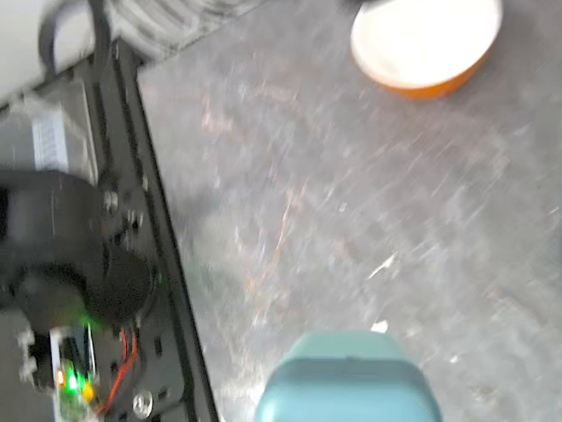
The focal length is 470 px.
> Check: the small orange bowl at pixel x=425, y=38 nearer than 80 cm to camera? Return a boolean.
True
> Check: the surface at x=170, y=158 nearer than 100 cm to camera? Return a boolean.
True
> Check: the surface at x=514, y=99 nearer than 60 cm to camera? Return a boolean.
True
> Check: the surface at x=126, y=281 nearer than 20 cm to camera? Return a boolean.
False
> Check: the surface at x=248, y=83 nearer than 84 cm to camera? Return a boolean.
True
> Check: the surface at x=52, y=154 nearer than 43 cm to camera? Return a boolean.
False
